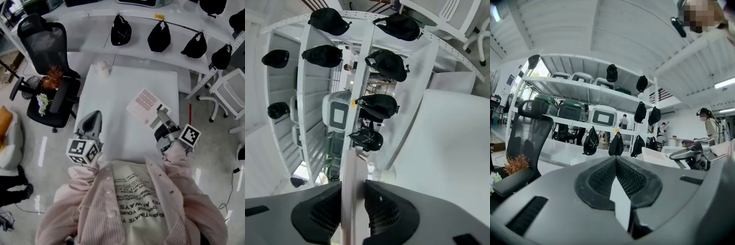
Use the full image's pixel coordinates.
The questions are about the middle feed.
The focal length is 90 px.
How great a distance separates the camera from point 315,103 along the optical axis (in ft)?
2.96

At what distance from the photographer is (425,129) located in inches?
15.49

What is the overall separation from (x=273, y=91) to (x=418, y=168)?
4.190ft

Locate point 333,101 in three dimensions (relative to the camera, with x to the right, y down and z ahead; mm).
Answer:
(-253, -168, 688)

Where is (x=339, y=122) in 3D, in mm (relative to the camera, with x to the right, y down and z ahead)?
(-230, -6, 768)

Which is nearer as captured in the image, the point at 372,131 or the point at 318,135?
the point at 372,131

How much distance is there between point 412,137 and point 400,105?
1.400ft

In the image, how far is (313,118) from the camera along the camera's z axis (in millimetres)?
904

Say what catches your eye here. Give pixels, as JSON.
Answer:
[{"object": "calculator", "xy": [354, 183]}]

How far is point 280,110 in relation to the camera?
60.4 cm

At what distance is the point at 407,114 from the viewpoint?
661 mm

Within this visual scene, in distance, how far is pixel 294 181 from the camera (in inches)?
38.72

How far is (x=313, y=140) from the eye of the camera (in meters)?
0.99

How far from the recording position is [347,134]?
0.70 m

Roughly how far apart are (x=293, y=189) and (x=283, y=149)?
9.365 feet

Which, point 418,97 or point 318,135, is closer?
point 418,97

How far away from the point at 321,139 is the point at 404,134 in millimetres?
1145

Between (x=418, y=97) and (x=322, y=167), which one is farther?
(x=322, y=167)
